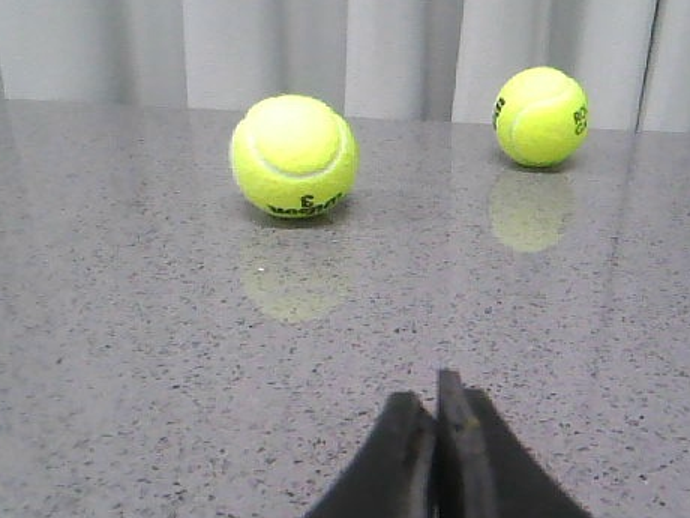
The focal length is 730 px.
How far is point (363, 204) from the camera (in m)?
0.441
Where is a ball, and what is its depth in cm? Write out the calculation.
Position in the image: (293, 150)
Edges: (230, 156), (357, 156)
Span in pixels = 357 - 230 = 127 px
True span ≈ 6.7 cm
Depth = focal length · true span / span in pixels = 730 · 6.7 / 127 = 38.5 cm
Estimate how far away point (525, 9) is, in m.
0.613
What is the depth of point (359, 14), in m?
0.601
